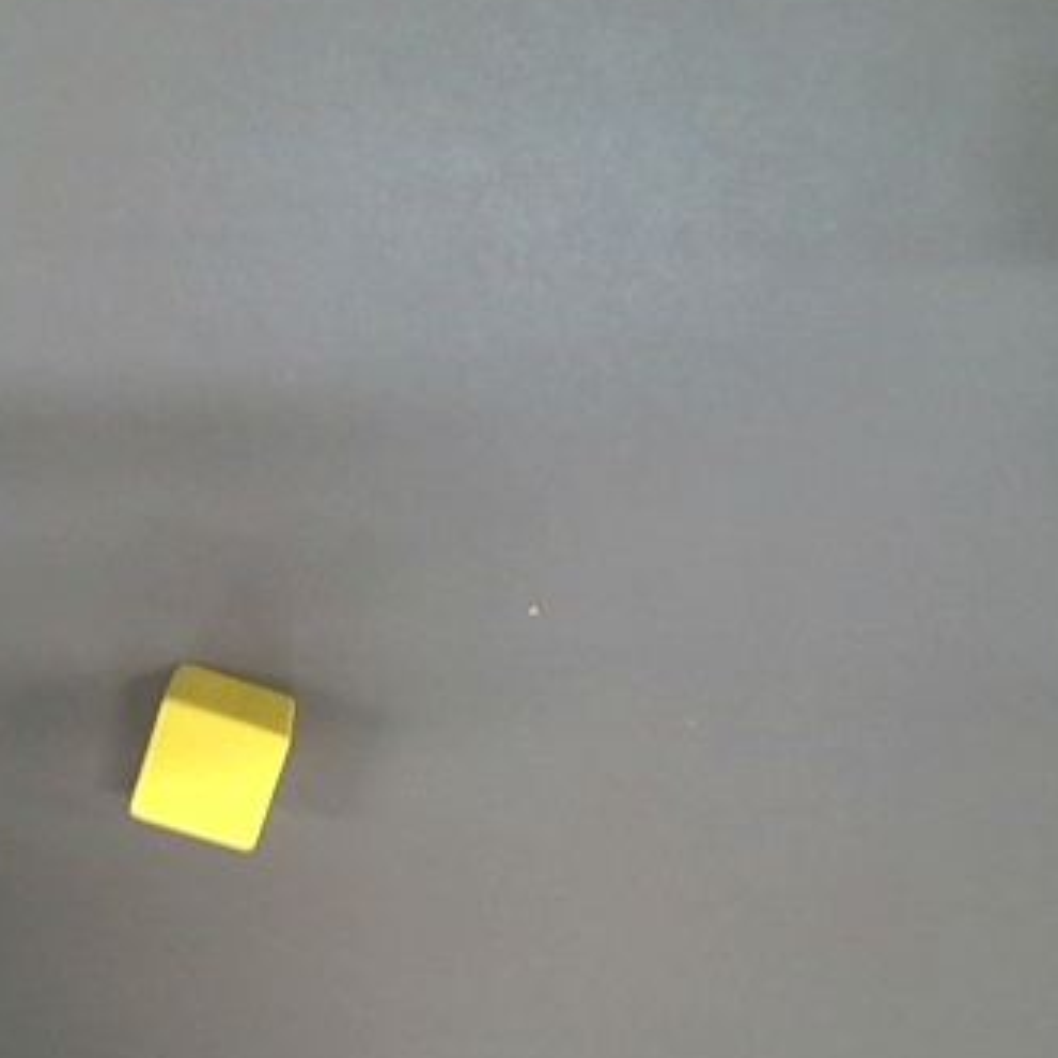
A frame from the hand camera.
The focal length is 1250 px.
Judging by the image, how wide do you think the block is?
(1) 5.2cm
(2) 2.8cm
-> (1) 5.2cm
